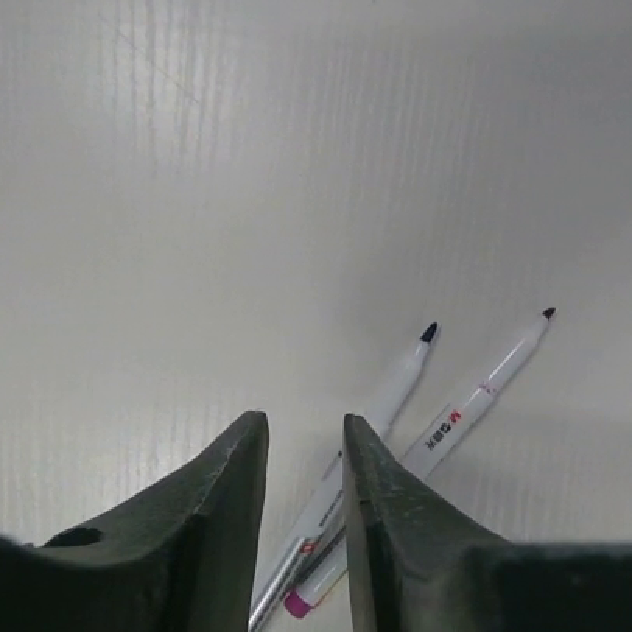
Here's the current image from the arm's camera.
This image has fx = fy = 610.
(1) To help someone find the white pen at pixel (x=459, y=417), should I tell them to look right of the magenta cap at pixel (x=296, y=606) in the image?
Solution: yes
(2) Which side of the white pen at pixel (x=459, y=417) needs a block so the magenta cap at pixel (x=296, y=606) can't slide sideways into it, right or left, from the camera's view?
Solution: left
